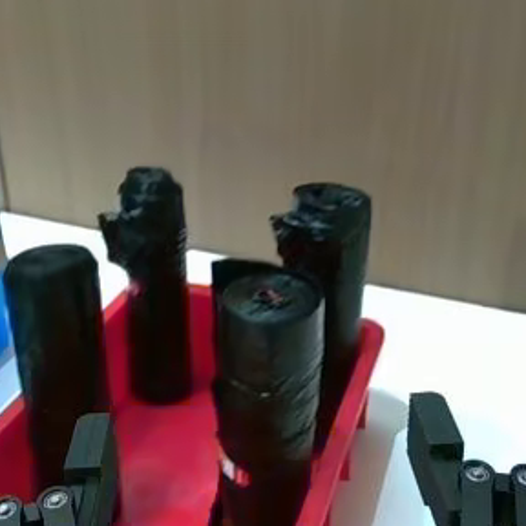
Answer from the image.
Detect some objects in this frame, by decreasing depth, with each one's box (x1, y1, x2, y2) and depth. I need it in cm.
- black wrapped cylinder: [99, 168, 192, 404]; 43.5 cm
- black wrapped cylinder: [270, 183, 371, 449]; 39.3 cm
- black wrapped cylinder: [4, 245, 110, 493]; 32.8 cm

